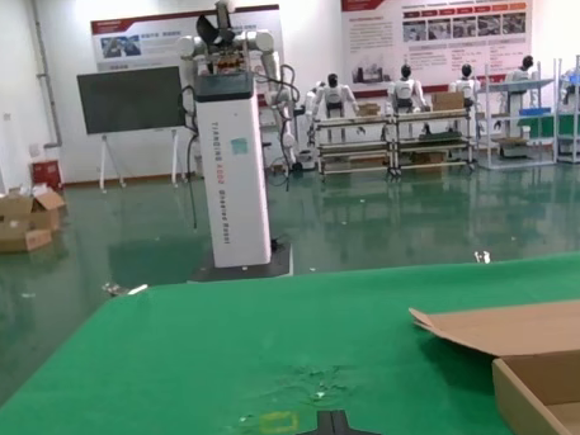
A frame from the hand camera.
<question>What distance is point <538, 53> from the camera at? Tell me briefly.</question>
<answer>Along the camera's viewing axis, point <538, 53> is 254.4 inches out.</answer>
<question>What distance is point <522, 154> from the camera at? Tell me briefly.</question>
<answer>Along the camera's viewing axis, point <522, 154> is 236.2 inches out.</answer>
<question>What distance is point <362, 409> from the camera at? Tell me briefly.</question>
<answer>Along the camera's viewing axis, point <362, 409> is 20.3 inches out.</answer>
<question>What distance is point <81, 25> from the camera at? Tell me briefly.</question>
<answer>Along the camera's viewing axis, point <81, 25> is 263.4 inches out.</answer>
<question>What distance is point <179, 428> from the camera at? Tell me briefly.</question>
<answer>Along the camera's viewing axis, point <179, 428> is 20.1 inches out.</answer>
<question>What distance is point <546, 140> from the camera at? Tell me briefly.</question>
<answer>Along the camera's viewing axis, point <546, 140> is 229.1 inches out.</answer>
